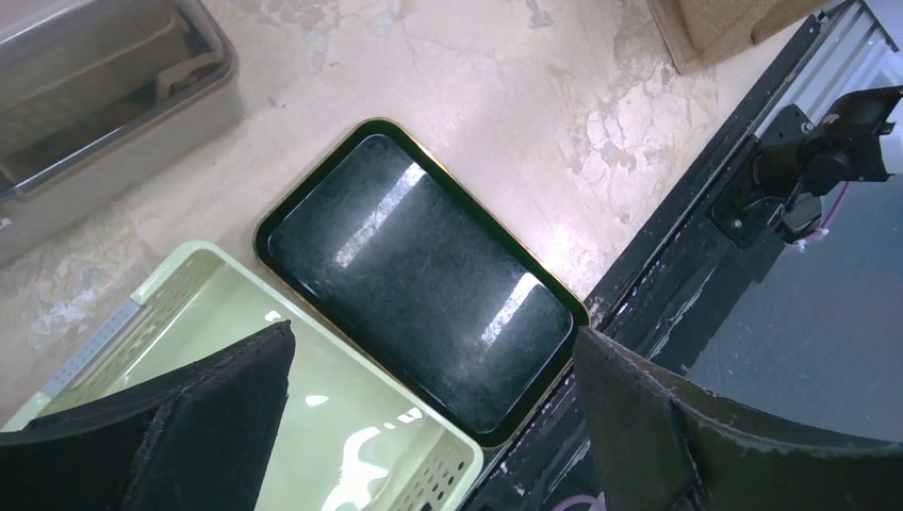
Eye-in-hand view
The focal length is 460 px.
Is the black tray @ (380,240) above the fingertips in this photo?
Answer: yes
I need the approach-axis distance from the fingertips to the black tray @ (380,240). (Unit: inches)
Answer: 9.2
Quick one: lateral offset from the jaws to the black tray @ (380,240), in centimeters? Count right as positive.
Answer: -6.8
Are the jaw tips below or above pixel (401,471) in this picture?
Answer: above
